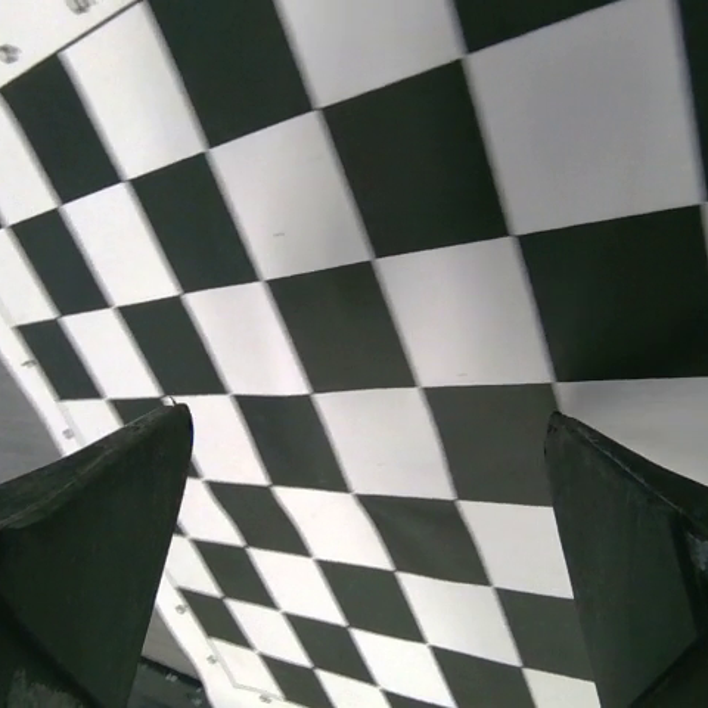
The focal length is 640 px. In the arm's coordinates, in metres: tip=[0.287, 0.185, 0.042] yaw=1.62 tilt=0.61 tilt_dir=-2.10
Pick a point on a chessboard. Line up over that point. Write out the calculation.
Chessboard: at (375, 224)
Spot straight below the gripper: (417, 372)
Gap right in the picture ≈ -0.012 m
Gap up in the picture ≈ 0.039 m
Picture right, in the arm's axes = (cos(yaw), sin(yaw)) = (cos(1.62), sin(1.62)) = (-0.049, 0.999)
Picture up, in the arm's axes = (-sin(yaw), cos(yaw)) = (-0.999, -0.049)
Move = gap right · picture right + gap up · picture up = -0.012 · (-0.049, 0.999) + 0.039 · (-0.999, -0.049) = (-0.038, -0.014) m
New position = tip + move = (0.287, 0.185) + (-0.038, -0.014) = (0.249, 0.171) m
Length of the move = √((-0.038)² + (-0.014)²) = 0.040 m
Lined up already (within 0.02 m)? 0.040 ≥ 0.02, so no
